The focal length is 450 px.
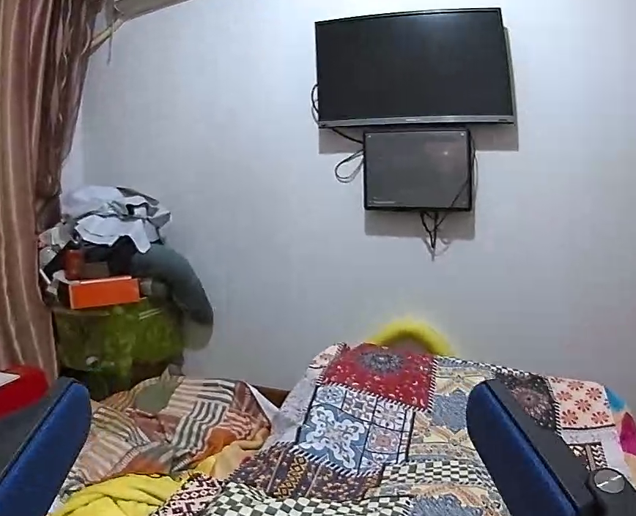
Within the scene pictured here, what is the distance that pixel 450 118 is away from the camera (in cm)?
149.7

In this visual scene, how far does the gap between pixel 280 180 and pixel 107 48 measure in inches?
50.28

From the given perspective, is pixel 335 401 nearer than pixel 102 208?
Yes

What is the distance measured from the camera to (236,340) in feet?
6.434

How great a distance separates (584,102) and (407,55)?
688 millimetres

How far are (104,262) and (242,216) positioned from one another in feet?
1.975

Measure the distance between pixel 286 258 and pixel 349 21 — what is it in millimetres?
980

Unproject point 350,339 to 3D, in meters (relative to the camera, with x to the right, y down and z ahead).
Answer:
(0.133, 0.327, 1.796)

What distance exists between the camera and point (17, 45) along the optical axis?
64.05 inches

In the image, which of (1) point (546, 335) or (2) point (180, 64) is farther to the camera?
(2) point (180, 64)

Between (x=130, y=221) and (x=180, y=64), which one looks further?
(x=180, y=64)

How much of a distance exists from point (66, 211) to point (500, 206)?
5.814 feet

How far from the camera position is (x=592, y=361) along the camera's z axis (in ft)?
4.856

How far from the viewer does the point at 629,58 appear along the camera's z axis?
1294mm

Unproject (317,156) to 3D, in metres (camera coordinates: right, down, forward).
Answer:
(0.002, -0.394, 1.746)

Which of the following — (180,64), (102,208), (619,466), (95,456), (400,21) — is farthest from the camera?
(180,64)

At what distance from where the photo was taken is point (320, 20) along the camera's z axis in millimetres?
1671

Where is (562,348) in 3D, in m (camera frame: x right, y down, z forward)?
(0.933, 0.338, 1.518)

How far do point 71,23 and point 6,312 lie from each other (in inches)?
58.35

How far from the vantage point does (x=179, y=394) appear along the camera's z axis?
1.268 metres

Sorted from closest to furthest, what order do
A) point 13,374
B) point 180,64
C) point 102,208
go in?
point 13,374, point 102,208, point 180,64

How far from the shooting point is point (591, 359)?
1478 mm

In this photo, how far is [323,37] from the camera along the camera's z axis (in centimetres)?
161.6
